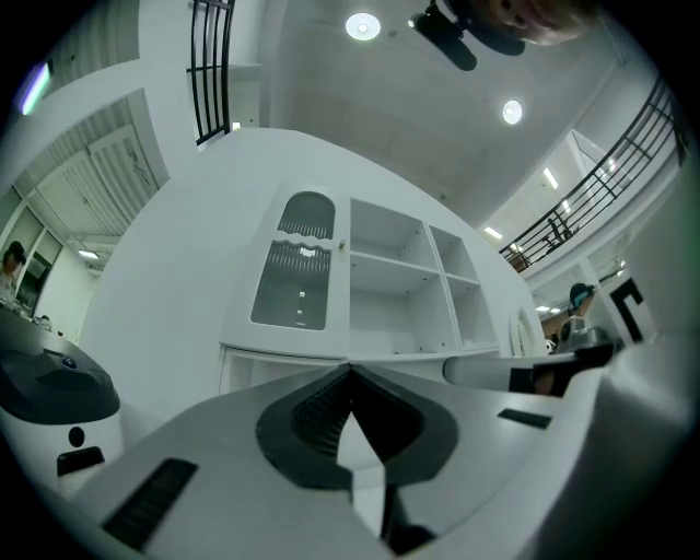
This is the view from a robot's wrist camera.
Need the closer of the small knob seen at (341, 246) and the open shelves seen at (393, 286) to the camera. the small knob
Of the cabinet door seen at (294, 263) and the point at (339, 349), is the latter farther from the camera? no
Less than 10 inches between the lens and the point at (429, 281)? no
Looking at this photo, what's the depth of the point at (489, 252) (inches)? approx. 58.6 inches
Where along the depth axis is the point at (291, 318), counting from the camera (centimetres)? approx. 37.7 centimetres
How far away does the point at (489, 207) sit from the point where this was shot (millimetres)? approx. 3444 millimetres
